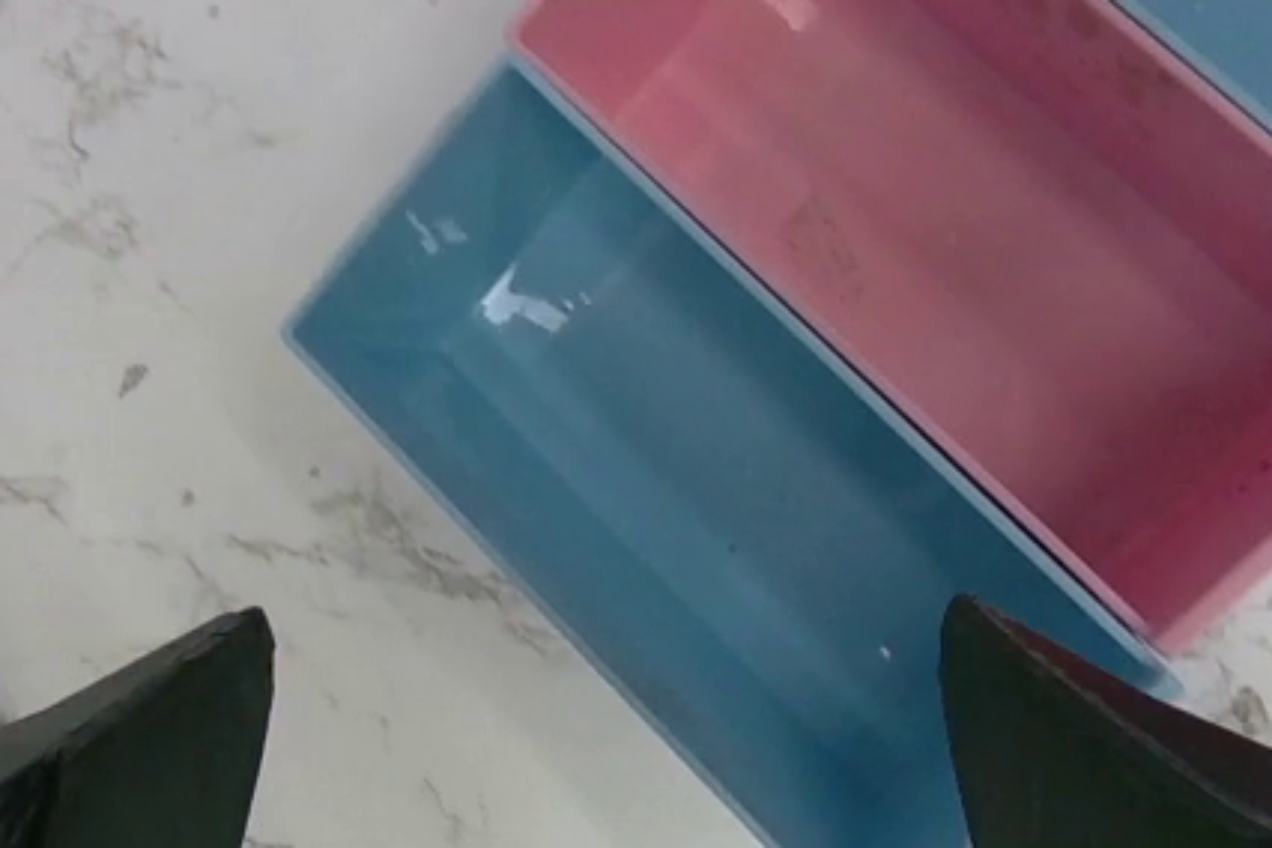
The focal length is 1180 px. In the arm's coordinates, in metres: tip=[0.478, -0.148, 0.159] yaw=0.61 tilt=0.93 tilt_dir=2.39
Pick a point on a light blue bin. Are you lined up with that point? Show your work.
Light blue bin: pixel (747, 544)
Where the gripper would land if lowered vertically: (765, 574)
Gap right in the image ≈ -0.004 m
Gap up in the image ≈ 0.008 m
Image right, in the arm's axes = (cos(yaw), sin(yaw)) = (cos(0.61), sin(0.61)) = (0.820, 0.573)
Image up, in the arm's axes = (-sin(yaw), cos(yaw)) = (-0.573, 0.820)
Move = gap right × image right + gap up × image up = -0.004 × (0.820, 0.573) + 0.008 × (-0.573, 0.820) = (-0.008, 0.004) m
Target = tip + move = (0.478, -0.148) + (-0.008, 0.004) = (0.470, -0.144) m
Length of the move = √((-0.008)² + 0.004²) = 0.009 m
Lined up (within 0.02 m)? 0.009 < 0.02, so yes
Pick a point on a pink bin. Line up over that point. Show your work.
Pink bin: pixel (1171, 347)
Where the gripper would land if lowered vertically: (765, 574)
Gap right in the image ≈ 0.092 m
Gap up in the image ≈ 0.052 m
Image right, in the arm's axes = (cos(yaw), sin(yaw)) = (cos(0.61), sin(0.61)) = (0.820, 0.573)
Image up, in the arm's axes = (-sin(yaw), cos(yaw)) = (-0.573, 0.820)
Move = gap right × image right + gap up × image up = 0.092 × (0.820, 0.573) + 0.052 × (-0.573, 0.820) = (0.046, 0.095) m
Target = tip + move = (0.478, -0.148) + (0.046, 0.095) = (0.524, -0.053) m
Length of the move = √(0.046² + 0.095²) = 0.106 m
Lined up before moving (within 0.02 m)? 0.106 ≥ 0.02, so no
